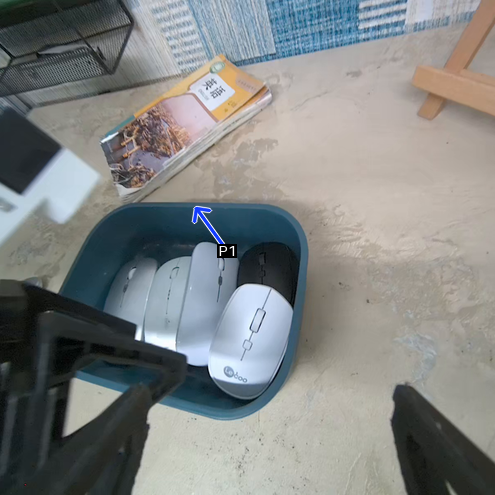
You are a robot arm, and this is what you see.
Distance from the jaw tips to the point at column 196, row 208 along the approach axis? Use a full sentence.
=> The fingertips would draw level with the point at column 196, row 208 after a forward move of 0.205 m.
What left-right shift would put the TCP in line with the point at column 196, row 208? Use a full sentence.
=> To be in line with the point at column 196, row 208, the fingertips should slide 0.077 m to the left.
